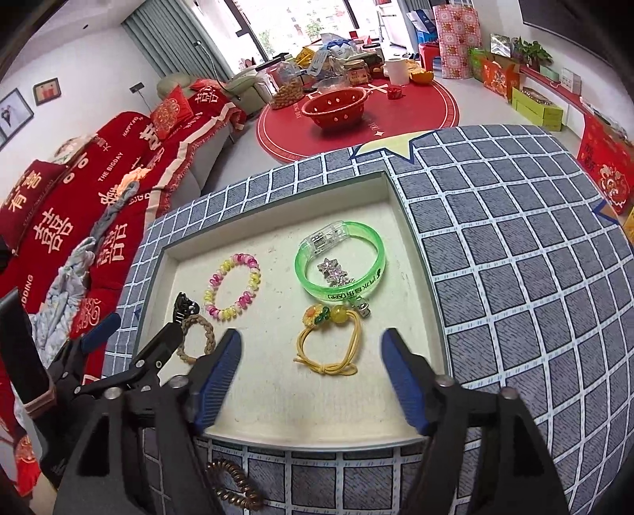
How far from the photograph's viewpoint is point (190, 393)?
0.069 meters

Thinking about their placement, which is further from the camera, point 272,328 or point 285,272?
point 285,272

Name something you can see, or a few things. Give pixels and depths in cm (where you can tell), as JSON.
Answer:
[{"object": "yellow hair tie", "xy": [331, 341]}, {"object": "brown coil tie", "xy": [234, 485]}, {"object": "small silver charm", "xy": [335, 273], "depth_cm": 19.8}]

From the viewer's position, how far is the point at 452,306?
156 mm

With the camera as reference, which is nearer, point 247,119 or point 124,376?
point 124,376

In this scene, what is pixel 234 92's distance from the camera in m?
1.675

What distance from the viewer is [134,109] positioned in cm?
158.3

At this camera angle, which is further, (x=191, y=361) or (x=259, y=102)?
(x=259, y=102)

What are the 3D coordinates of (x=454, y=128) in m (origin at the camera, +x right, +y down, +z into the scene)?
(0.194, -0.193, 0.245)

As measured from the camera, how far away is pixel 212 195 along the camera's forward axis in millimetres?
363

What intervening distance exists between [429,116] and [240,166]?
1.422 meters

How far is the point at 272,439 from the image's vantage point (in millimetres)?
150

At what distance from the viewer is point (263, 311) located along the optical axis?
0.211m

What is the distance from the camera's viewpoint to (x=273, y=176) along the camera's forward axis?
32.5 centimetres

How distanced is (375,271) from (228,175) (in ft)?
5.561

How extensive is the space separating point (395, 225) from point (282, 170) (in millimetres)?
191

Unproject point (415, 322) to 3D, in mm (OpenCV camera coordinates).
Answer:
(75, 37, 160)

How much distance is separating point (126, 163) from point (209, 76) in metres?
1.785
